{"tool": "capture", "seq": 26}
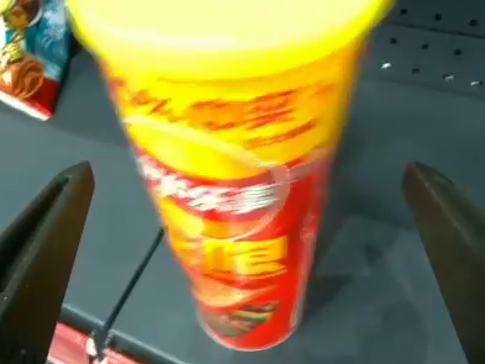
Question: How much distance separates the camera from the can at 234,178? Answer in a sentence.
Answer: I'd say 0.097 metres.

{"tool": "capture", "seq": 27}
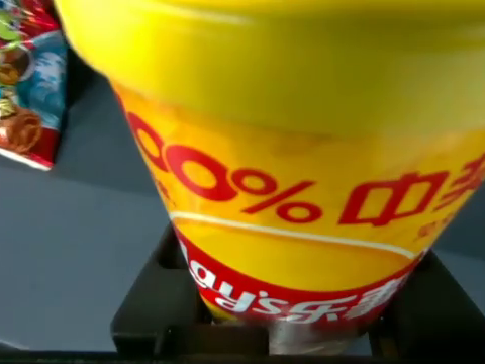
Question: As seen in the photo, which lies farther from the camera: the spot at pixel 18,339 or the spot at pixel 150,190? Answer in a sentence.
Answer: The spot at pixel 150,190 sits farther back.

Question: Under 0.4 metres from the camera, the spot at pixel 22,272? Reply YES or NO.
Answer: YES

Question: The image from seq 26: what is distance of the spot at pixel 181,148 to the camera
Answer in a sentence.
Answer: It's about 0.090 metres away.

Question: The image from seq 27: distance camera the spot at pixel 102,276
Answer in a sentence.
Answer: The camera is 0.251 metres from the spot at pixel 102,276.

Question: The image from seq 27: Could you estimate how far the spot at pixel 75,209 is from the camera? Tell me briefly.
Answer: Somewhere near 0.290 metres.

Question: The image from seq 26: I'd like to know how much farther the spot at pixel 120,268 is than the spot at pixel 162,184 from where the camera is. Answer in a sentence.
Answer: The spot at pixel 120,268 sits 0.165 metres further back.

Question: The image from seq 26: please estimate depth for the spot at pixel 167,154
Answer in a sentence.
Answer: I'd estimate 0.094 metres.

